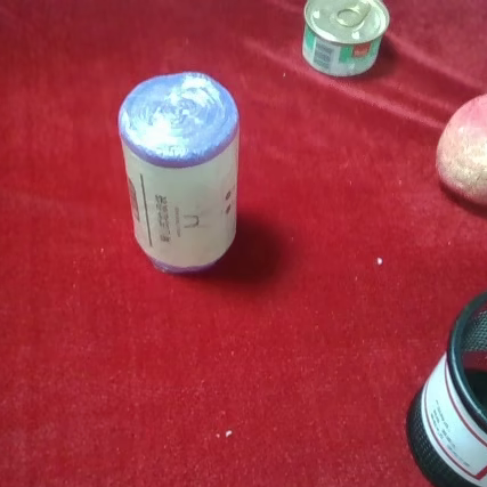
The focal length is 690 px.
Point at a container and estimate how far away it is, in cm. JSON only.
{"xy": [345, 29], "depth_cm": 53.2}
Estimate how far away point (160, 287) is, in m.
0.446
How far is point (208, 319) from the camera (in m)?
0.434
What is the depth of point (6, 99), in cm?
53.0
